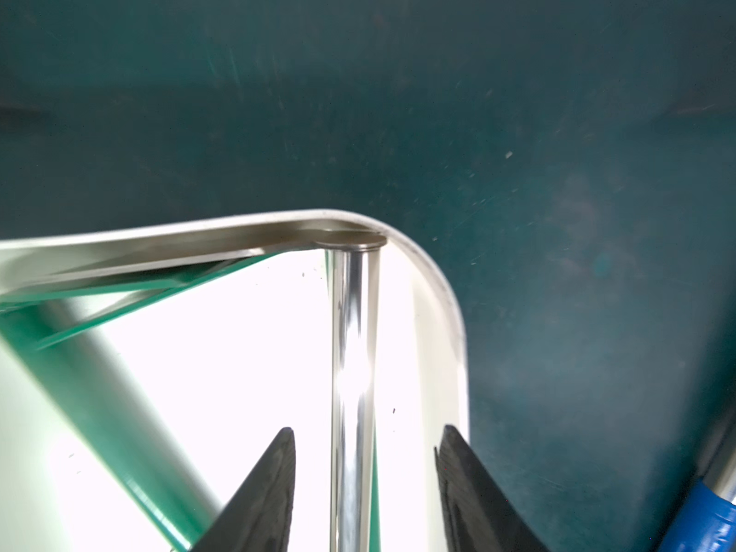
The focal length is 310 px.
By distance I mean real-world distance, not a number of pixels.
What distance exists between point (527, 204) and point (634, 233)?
7.0cm

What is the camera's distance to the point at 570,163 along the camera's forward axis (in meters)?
0.18

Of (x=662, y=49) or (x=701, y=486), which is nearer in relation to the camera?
(x=662, y=49)

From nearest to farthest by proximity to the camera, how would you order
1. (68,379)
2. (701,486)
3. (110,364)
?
1. (68,379)
2. (110,364)
3. (701,486)

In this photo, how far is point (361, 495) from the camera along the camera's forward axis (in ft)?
0.53

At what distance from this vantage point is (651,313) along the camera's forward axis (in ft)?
0.68

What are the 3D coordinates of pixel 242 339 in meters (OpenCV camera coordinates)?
(-0.076, 0.036, 0.185)

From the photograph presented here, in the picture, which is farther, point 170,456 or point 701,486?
point 701,486

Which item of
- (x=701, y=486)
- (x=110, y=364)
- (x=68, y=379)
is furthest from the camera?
(x=701, y=486)

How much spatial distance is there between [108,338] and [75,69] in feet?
0.44

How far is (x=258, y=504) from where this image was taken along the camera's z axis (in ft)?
0.23

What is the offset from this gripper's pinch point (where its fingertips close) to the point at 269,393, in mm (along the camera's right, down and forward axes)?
(-60, 20, 99)

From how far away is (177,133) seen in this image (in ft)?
0.53

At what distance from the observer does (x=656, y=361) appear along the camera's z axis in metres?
0.21

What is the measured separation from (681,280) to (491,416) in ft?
0.47

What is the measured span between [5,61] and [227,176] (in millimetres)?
117

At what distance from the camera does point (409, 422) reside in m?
0.21

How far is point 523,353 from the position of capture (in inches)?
8.10

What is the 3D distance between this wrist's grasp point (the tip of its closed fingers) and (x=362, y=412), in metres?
0.05

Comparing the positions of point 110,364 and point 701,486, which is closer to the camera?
point 110,364

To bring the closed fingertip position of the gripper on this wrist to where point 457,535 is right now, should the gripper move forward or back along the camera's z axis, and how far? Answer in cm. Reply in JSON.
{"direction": "back", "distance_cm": 2.3}

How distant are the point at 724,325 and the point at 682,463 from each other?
0.331 feet

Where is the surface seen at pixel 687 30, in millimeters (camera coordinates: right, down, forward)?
(172, -123, 170)

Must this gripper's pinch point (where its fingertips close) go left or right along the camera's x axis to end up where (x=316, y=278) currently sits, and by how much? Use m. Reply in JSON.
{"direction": "left", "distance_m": 0.028}

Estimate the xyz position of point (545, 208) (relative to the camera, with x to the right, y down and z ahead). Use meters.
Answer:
(0.104, -0.037, 0.185)

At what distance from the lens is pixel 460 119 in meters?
0.17

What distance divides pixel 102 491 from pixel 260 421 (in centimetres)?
11.2
